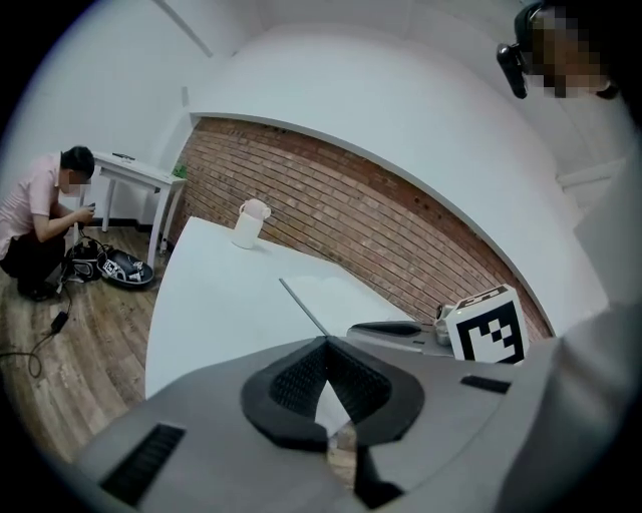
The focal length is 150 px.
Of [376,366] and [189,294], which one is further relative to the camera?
[189,294]

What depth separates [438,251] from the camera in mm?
870

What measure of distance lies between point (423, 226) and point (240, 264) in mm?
1030

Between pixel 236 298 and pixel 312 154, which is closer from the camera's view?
pixel 236 298

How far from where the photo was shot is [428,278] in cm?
89.5

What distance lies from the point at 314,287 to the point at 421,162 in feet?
3.044

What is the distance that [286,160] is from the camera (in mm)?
954

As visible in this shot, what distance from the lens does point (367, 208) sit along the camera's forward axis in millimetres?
913

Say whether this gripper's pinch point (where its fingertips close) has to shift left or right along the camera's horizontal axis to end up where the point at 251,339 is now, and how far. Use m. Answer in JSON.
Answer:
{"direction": "left", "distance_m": 0.095}

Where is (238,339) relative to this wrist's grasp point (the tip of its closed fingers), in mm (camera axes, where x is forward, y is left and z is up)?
(41, 107, -41)

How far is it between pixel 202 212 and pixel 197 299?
4.466 feet

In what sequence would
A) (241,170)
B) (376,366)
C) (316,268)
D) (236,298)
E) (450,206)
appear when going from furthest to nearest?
1. (241,170)
2. (450,206)
3. (316,268)
4. (236,298)
5. (376,366)

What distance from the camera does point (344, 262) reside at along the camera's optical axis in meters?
0.960

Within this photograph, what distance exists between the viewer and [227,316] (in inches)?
6.74

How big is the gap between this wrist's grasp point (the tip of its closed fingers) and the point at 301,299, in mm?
219

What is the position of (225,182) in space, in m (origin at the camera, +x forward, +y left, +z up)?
(1.034, 0.799, 0.618)

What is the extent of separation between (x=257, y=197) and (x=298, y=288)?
92.4cm

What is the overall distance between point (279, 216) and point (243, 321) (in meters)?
0.914

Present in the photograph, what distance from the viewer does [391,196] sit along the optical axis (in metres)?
0.883

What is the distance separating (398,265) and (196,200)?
1744mm

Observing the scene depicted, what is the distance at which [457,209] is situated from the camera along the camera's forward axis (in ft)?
2.368

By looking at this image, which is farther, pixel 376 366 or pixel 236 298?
pixel 236 298

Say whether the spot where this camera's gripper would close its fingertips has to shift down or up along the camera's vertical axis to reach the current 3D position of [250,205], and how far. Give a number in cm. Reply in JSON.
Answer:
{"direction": "up", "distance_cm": 19.4}

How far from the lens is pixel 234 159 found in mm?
1009

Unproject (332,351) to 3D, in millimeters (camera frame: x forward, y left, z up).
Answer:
(94, -6, -64)

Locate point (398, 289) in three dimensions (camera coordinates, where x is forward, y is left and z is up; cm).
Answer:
(92.9, -49.6, -20.2)

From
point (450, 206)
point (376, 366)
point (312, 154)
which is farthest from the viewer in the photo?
point (312, 154)
